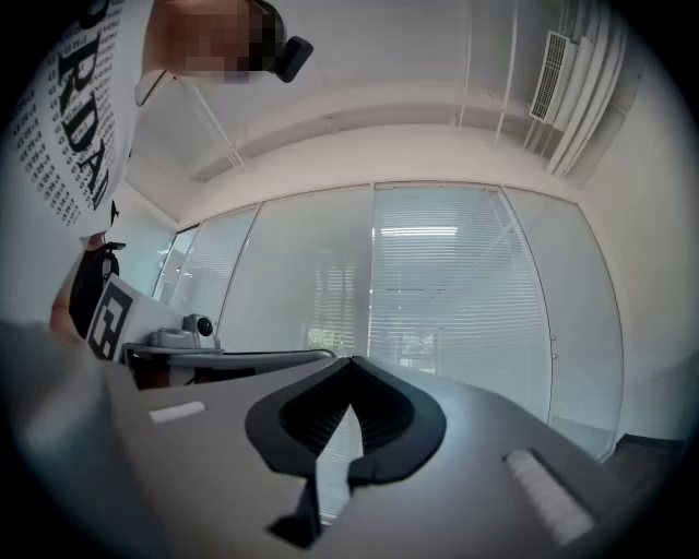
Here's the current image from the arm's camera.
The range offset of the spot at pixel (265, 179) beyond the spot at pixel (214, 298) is 0.27m.
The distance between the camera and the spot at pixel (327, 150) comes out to 1.36m.
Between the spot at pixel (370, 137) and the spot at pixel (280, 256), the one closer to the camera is the spot at pixel (280, 256).
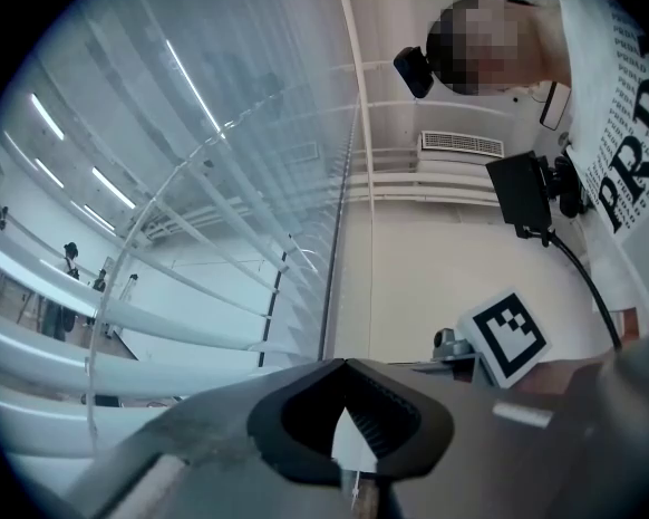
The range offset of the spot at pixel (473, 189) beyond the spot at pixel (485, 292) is 0.21m.
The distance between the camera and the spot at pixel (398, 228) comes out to 1.88m.
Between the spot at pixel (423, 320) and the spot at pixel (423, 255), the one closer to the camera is the spot at pixel (423, 320).
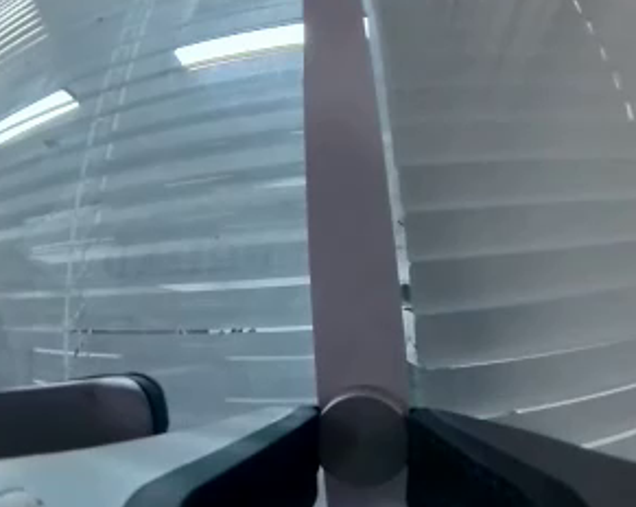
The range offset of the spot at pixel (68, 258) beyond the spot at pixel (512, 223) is 0.05m.
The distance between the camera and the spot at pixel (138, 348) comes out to 0.18m.
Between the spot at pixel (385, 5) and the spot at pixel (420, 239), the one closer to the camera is the spot at pixel (420, 239).
